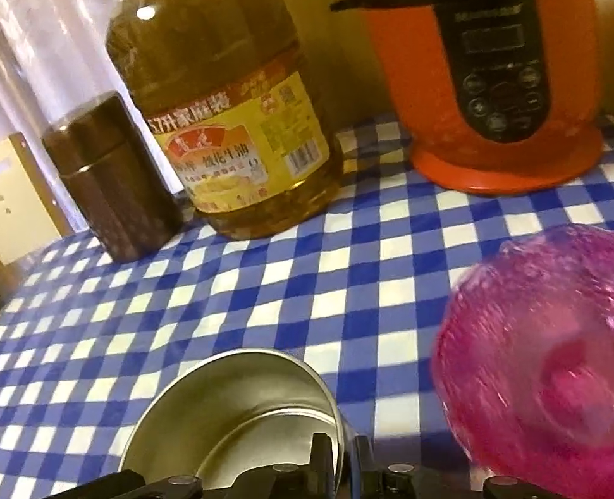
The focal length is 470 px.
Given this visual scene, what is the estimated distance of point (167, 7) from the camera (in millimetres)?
362

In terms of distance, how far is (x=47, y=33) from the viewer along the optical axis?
1.285 meters

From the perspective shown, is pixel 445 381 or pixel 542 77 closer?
pixel 445 381

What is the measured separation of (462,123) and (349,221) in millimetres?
144

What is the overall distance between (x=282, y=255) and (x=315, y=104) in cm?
15.2

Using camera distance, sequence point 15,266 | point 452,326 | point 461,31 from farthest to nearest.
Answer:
point 15,266
point 461,31
point 452,326

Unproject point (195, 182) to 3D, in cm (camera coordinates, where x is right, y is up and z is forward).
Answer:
(-10.8, 6.8, 45.3)

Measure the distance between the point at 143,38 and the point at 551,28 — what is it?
0.332m

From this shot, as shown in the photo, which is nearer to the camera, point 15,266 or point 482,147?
point 482,147

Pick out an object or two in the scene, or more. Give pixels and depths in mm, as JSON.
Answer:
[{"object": "pink bowl", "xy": [602, 377], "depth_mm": 228}, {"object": "blue checked tablecloth", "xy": [340, 288], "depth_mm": 382}]

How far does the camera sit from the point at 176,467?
18.4 cm

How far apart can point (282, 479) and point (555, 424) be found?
0.186 m

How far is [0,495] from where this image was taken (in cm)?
32.5

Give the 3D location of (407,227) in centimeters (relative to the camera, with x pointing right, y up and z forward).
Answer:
(8.8, 2.1, 41.3)

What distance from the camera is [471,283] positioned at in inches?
10.36

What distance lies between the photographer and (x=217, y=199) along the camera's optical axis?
460mm

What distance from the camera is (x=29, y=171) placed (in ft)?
4.135

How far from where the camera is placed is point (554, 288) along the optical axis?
0.843ft
